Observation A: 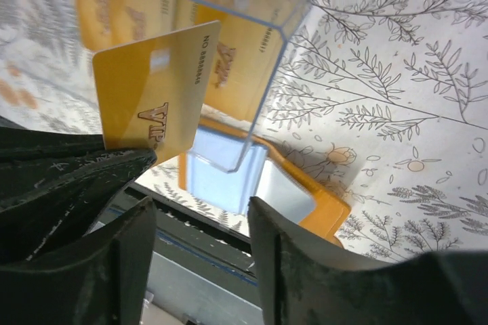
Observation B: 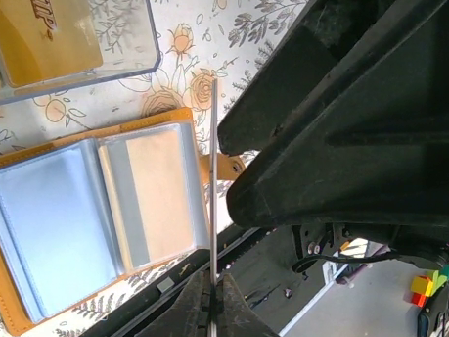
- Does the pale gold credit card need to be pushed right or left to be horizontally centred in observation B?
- right
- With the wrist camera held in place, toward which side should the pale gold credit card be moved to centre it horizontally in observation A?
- right
